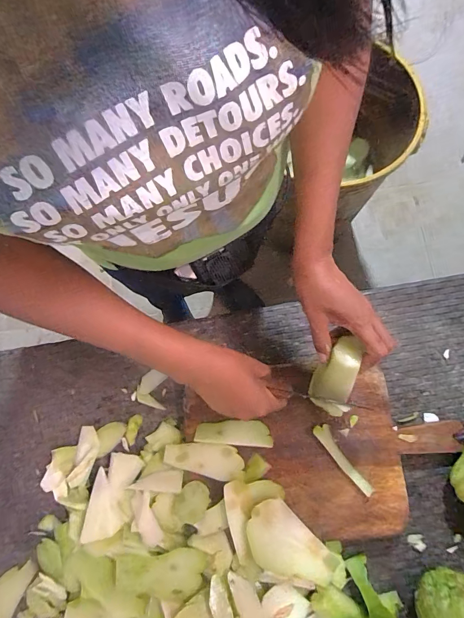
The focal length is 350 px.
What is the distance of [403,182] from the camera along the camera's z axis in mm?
1364

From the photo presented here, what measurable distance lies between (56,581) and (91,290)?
0.42m

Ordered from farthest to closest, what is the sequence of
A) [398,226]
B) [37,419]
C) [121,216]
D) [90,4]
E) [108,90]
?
1. [398,226]
2. [37,419]
3. [121,216]
4. [108,90]
5. [90,4]

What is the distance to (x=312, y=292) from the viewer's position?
384mm

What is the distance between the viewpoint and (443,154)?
4.572 ft

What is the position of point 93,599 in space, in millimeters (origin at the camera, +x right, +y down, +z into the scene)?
(-171, 360, 434)

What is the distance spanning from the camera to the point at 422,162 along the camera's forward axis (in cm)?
137.9

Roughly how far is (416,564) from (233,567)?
0.827 feet

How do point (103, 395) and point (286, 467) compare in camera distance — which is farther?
point (103, 395)

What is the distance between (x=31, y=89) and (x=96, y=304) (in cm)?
19.4

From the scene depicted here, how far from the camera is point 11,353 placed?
21.78 inches

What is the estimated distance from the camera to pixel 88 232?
208 millimetres

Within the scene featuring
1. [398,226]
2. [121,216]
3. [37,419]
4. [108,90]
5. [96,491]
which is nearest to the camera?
[108,90]

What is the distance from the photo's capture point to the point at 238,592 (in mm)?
425

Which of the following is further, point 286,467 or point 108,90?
point 286,467

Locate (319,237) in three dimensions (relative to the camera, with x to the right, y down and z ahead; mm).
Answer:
(96, -78, 382)

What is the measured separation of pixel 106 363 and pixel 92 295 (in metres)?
0.26

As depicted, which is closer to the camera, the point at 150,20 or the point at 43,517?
the point at 150,20

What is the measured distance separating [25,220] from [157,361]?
0.19 metres

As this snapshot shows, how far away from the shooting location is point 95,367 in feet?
1.79

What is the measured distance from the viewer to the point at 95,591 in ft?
1.44

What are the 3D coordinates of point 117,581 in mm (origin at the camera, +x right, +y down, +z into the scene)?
(-143, 339, 436)

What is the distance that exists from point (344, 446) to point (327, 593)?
0.18 meters
